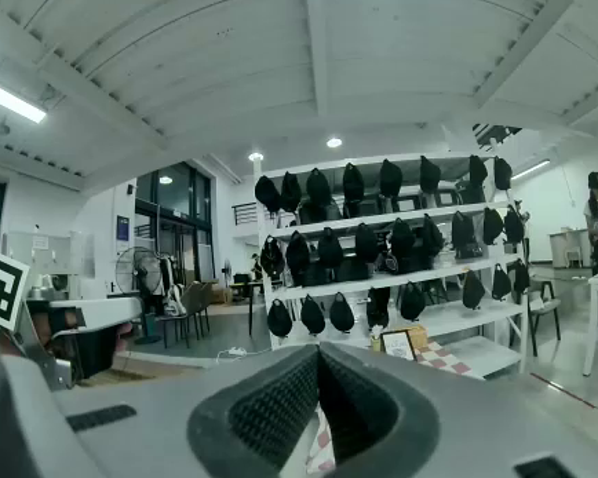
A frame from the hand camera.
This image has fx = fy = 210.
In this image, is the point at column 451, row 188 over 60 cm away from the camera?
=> yes
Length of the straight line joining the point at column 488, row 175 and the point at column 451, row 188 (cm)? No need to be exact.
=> approximately 38 cm
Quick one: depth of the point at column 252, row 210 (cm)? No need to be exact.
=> approximately 642 cm
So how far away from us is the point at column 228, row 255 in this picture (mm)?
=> approximately 6507 mm
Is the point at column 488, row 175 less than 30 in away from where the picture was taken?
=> no
